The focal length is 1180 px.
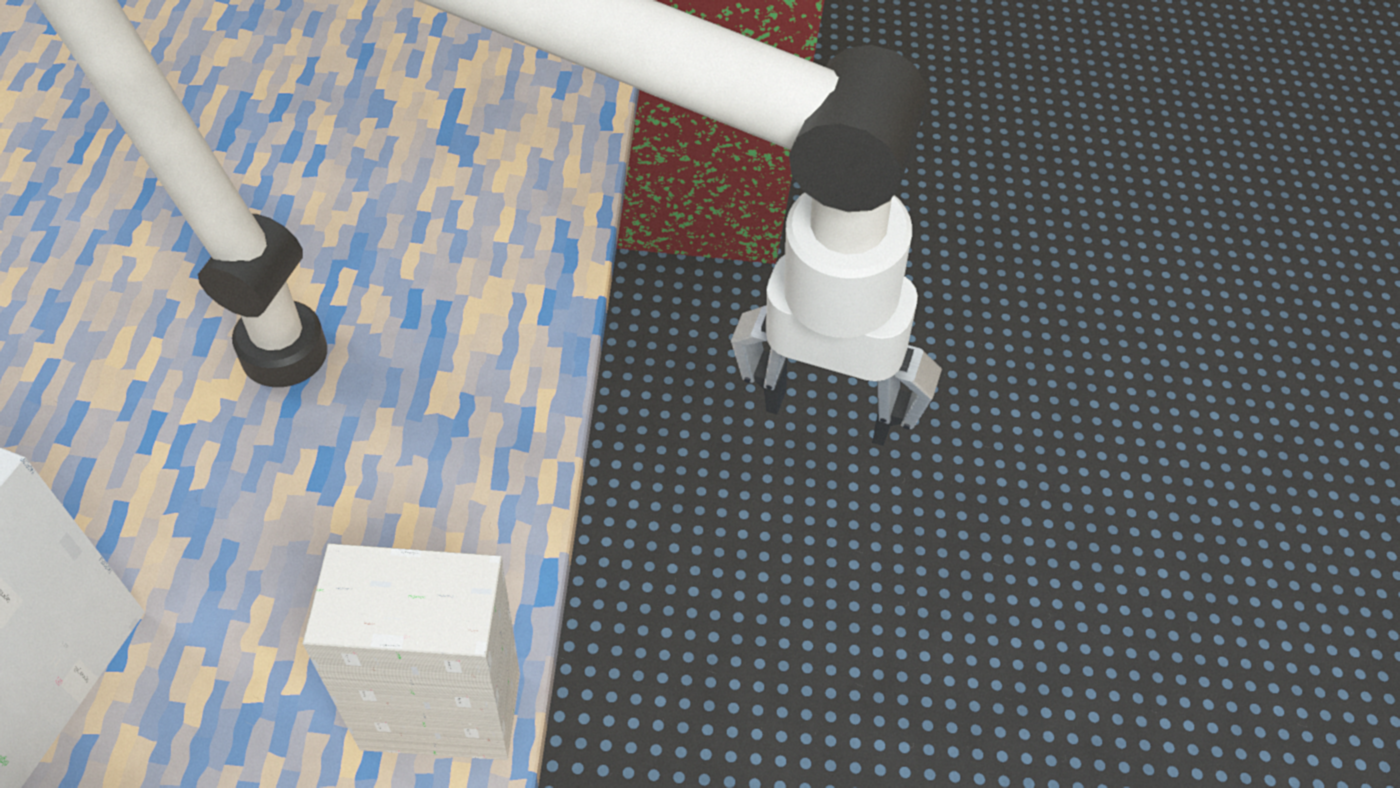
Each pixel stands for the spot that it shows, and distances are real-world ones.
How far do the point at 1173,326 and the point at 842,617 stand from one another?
0.778 meters

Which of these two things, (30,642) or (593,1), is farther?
(30,642)

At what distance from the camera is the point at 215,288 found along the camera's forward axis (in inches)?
33.80

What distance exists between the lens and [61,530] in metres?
0.712

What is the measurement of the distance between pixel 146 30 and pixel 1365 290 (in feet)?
6.116

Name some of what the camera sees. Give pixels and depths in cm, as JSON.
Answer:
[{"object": "box", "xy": [417, 649], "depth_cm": 64.0}]

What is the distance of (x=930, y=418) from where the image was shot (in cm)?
177.2

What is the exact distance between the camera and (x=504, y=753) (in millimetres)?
780

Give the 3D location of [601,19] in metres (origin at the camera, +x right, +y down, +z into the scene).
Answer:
(-0.045, -0.172, 0.541)

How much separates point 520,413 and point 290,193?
0.322 metres

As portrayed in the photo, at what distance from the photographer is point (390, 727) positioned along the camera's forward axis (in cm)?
74.7

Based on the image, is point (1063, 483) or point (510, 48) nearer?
point (510, 48)

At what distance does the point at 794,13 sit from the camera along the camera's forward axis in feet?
4.982

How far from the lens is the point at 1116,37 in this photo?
231.8 cm

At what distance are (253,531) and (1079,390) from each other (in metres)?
1.323

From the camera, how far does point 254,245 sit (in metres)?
0.844

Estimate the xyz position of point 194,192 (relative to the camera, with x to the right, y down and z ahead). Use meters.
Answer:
(-0.340, -0.136, 0.793)

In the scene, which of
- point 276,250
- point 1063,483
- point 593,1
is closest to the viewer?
point 593,1
